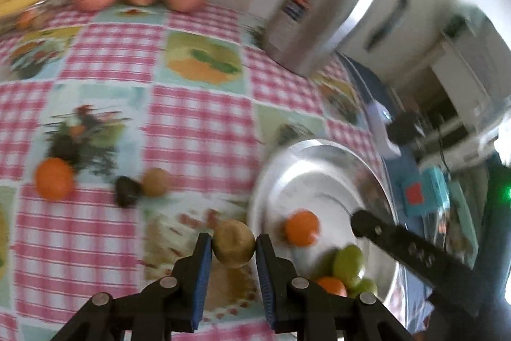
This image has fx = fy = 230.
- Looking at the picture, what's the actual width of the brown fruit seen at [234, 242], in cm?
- 2.5 cm
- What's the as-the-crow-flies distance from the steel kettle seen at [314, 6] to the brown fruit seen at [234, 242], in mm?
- 312 mm
